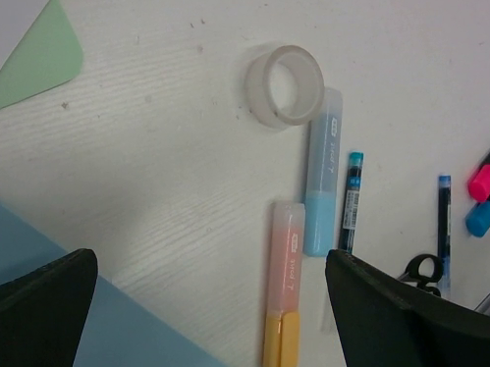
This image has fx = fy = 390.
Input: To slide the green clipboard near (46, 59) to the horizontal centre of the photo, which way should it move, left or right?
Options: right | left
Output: right
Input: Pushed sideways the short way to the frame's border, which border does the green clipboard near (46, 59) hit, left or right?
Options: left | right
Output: left
